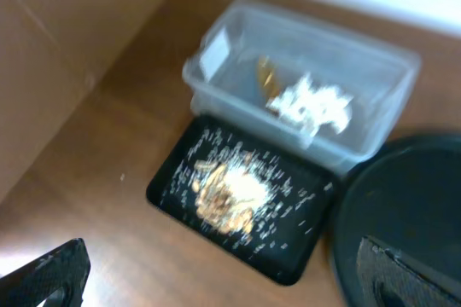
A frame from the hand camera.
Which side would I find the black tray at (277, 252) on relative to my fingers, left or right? right
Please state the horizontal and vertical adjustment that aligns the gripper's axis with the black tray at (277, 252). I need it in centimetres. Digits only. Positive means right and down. 8.0, 25.2
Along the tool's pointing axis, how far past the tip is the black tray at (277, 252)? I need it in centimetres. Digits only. 24.6
